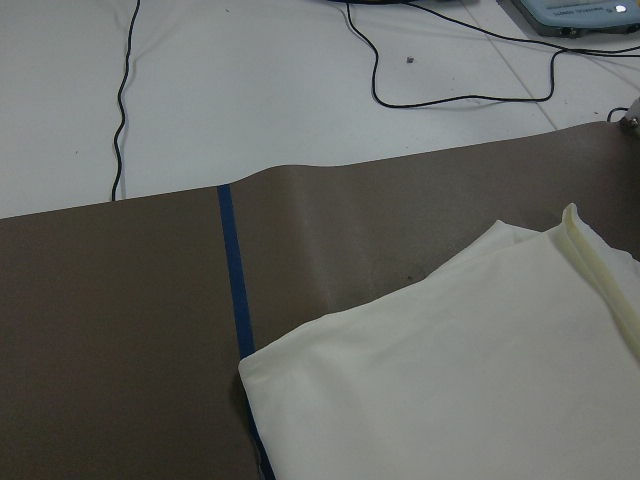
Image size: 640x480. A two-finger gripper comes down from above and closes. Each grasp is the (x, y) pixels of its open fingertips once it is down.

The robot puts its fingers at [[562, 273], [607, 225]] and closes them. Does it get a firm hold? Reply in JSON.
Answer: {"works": true}

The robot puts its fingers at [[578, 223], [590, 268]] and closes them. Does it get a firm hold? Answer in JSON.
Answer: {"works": false, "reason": "too_narrow"}

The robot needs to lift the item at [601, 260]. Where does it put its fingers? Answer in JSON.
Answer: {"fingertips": [[563, 258], [604, 232]]}

